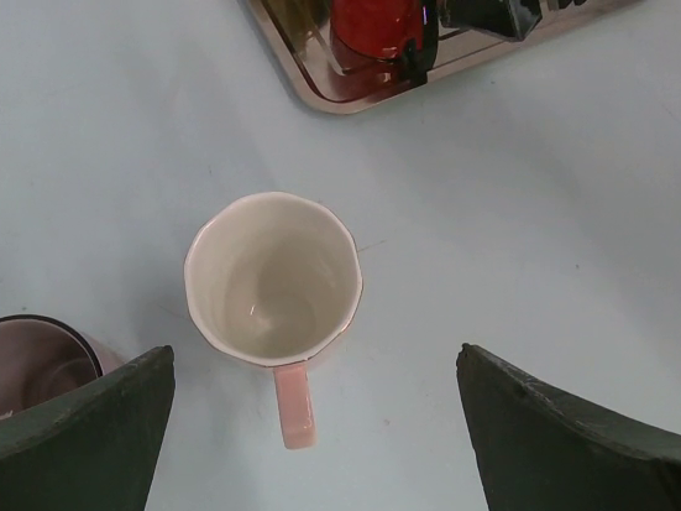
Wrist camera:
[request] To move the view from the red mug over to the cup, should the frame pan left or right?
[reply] left
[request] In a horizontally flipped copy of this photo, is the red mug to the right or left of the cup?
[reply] left
